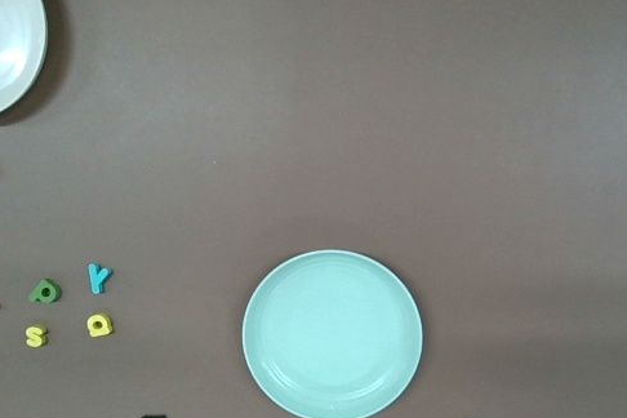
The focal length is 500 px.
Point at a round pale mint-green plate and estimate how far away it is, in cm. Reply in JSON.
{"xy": [333, 336], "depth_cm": 56.7}
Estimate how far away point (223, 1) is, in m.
0.522
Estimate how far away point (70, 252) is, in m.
0.572
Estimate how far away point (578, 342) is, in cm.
55.9
